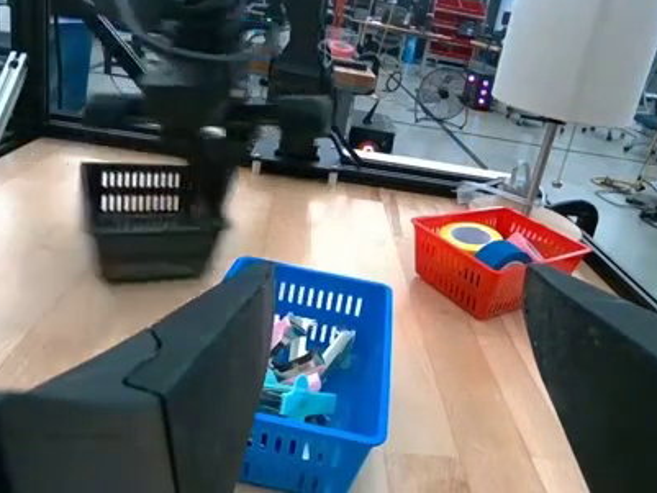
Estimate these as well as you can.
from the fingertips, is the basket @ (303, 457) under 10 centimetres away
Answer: No.
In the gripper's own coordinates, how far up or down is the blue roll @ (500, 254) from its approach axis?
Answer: Down 15.3 centimetres.
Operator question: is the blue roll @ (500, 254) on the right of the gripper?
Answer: Yes.
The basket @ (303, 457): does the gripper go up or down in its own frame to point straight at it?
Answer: Down.
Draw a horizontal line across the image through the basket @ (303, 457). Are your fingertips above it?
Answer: Yes.
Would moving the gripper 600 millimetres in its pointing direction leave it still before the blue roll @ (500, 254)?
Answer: No.
